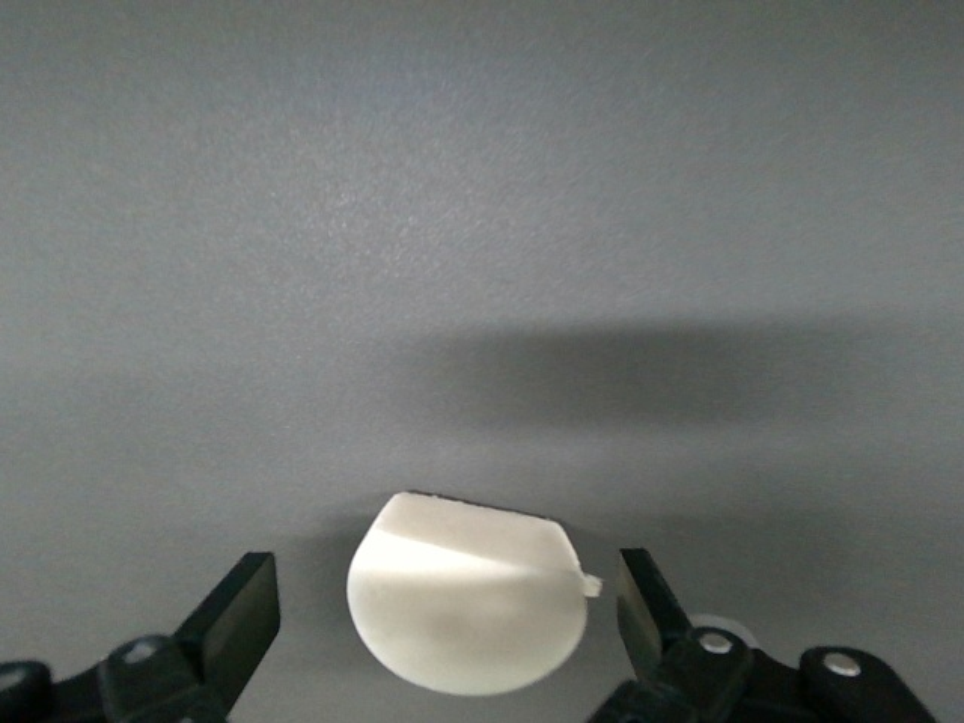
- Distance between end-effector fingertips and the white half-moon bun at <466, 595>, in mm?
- 11mm.
